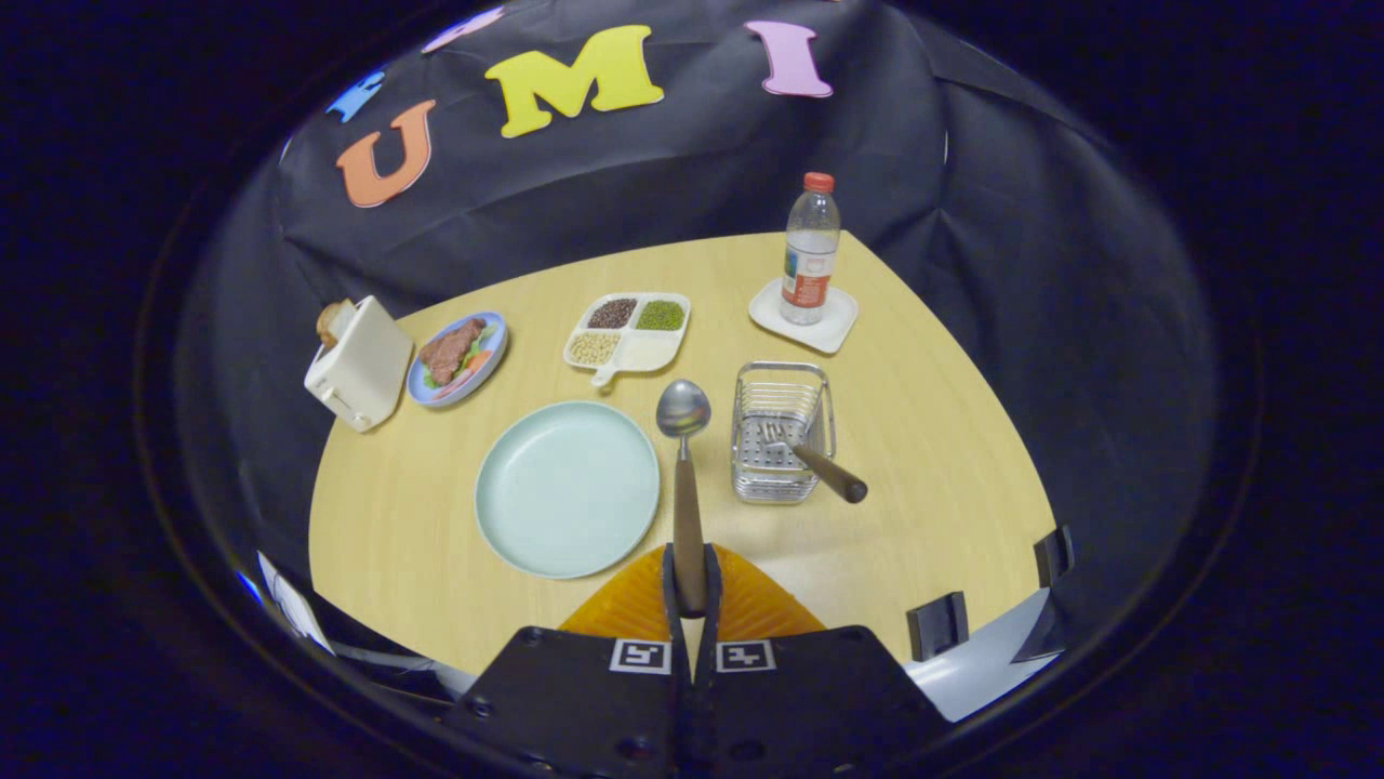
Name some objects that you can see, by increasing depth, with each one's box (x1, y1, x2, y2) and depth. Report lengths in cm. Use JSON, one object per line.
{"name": "metal wire basket", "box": [731, 361, 836, 503], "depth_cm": 31.6}
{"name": "plastic bottle", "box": [781, 172, 840, 325], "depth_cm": 31.7}
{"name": "blue plate", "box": [475, 401, 660, 579], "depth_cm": 32.4}
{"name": "white divided dish", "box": [749, 279, 859, 355], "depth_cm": 42.9}
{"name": "white divided dish", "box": [563, 292, 691, 387], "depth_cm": 43.7}
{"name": "blue plate", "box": [405, 312, 508, 408], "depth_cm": 46.8}

